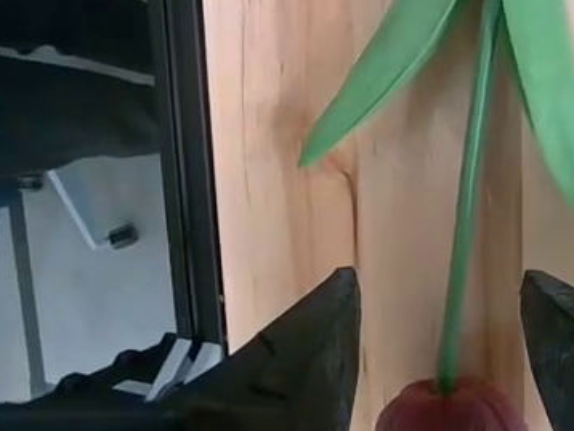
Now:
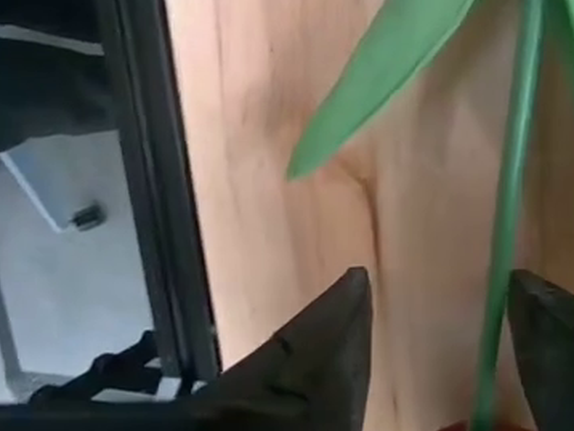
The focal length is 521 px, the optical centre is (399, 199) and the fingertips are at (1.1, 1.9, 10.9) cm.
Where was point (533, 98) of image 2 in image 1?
[485, 110]
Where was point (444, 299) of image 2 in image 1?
[408, 273]
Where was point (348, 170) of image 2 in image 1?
[336, 165]
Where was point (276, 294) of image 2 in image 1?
[274, 269]
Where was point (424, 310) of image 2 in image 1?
[392, 283]
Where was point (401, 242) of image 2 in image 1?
[375, 225]
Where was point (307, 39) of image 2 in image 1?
[308, 64]
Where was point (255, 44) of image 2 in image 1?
[270, 66]
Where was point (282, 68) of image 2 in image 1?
[289, 86]
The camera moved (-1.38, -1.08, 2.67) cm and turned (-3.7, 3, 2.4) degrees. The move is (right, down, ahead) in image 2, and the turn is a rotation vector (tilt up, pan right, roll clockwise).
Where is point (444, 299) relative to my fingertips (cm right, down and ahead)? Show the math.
Match in image 1: (408, 273)
Lens distortion: small
With the camera's turn undone = (408, 273) rotated by (3.7, -3, -2.4) degrees = (383, 239)
Disparity in x = 383 - 444 = -61 px
Pixels from centre = 383 - 399 = -16 px
Depth = (focal length · move right - pixels from centre · move ahead) / disparity = (521 · (-1.38) - (-16) · 2.67) / (-61) = (-718.98 - (-42.72)) / (-61) = -676.26 / (-61) = 11.1 cm
Right of the camera = (x - centre x) · depth / focal length = (444 - 399) · 11.1 / 521 = 1.0 cm
Down from the camera = (y - centre y) · depth / focal length = (299 - 199) · 11.1 / 521 = 2.1 cm
Offset = (right, down, depth) - fingertips = (1.0, 2.1, 11.1) - (1.1, 1.9, 10.9) = (-0.1, 0.2, 0.2) cm
Would the fingertips close on that exact spot? yes
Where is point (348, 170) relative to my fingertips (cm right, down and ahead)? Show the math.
Match in image 1: (336, 165)
Lens distortion: small
With the camera's turn undone = (336, 165) rotated by (3.7, -3, -2.4) degrees = (306, 134)
Disparity in x = 306 - 348 = -42 px
Pixels from centre = 306 - 399 = -93 px
Depth = (focal length · move right - pixels from centre · move ahead) / disparity = (521 · (-1.38) - (-93) · 2.67) / (-42) = (-718.98 - (-248.31)) / (-42) = -470.67 / (-42) = 11.2 cm
Right of the camera = (x - centre x) · depth / focal length = (348 - 399) · 11.2 / 521 = -1.1 cm
Down from the camera = (y - centre y) · depth / focal length = (170 - 199) · 11.2 / 521 = -0.6 cm
Offset = (right, down, depth) - fingertips = (-1.1, -0.6, 11.2) - (1.1, 1.9, 10.9) = (-2.2, -2.5, 0.3) cm
Would the fingertips close on that exact spot? no
